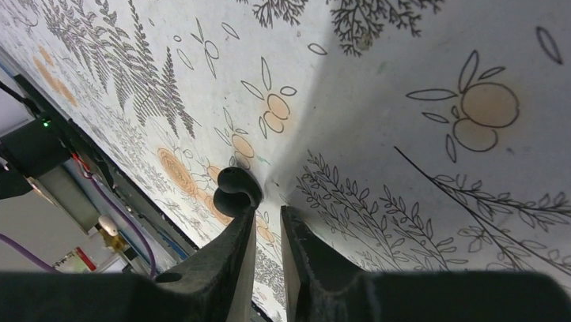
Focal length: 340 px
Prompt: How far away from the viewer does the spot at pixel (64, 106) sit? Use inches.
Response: About 14.1in.

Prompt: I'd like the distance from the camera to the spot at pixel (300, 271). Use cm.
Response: About 8.4cm.

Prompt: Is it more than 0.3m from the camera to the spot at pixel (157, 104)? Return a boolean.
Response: False

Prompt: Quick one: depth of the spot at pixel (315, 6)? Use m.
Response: About 0.081m.

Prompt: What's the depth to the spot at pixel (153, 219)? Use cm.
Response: About 38.5cm.

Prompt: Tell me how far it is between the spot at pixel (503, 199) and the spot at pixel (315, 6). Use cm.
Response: About 6.1cm.

